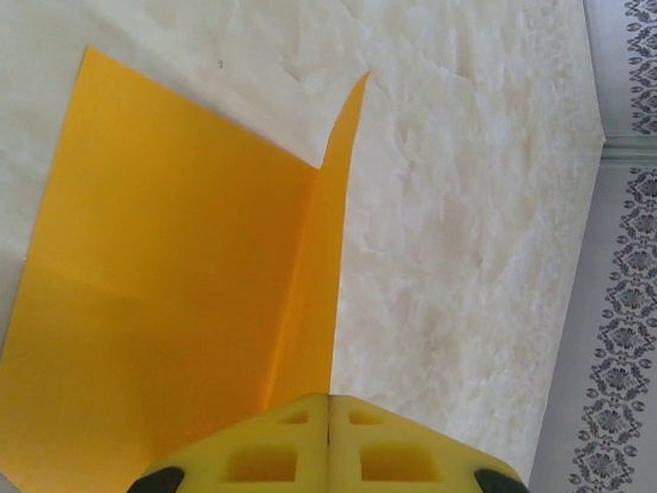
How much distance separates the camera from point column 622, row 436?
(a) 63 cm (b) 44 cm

a

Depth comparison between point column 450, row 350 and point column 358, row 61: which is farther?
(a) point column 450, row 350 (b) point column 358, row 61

a

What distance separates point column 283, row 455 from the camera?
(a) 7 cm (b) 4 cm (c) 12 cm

a

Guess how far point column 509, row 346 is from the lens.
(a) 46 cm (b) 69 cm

a

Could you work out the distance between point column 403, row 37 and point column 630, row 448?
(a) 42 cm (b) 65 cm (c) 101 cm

b

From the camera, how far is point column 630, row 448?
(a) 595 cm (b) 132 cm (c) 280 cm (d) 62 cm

d

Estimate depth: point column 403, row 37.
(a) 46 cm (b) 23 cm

b

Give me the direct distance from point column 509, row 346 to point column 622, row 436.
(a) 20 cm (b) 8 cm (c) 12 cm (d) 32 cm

d

